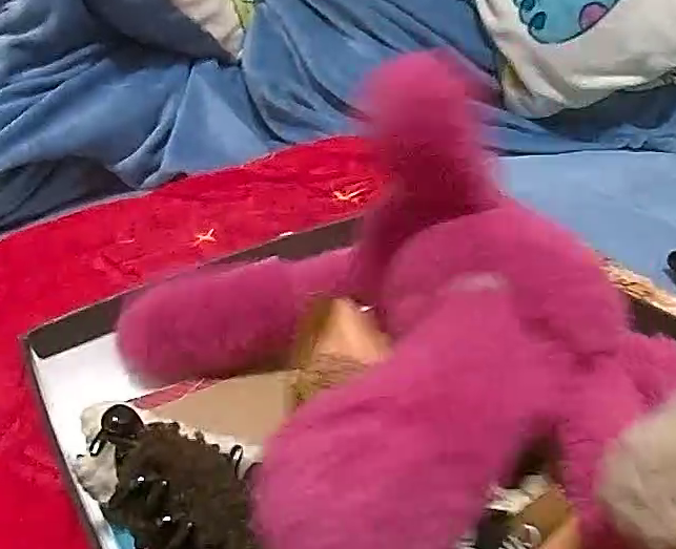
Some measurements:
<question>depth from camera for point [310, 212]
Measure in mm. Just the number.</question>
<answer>492</answer>
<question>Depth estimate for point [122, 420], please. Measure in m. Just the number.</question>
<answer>0.172</answer>
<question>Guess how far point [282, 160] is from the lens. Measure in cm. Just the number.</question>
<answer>60.8</answer>
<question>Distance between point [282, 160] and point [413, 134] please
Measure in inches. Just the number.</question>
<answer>18.0</answer>
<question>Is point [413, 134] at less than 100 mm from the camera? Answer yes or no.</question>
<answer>no</answer>
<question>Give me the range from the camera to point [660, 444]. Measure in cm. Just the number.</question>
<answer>9.3</answer>
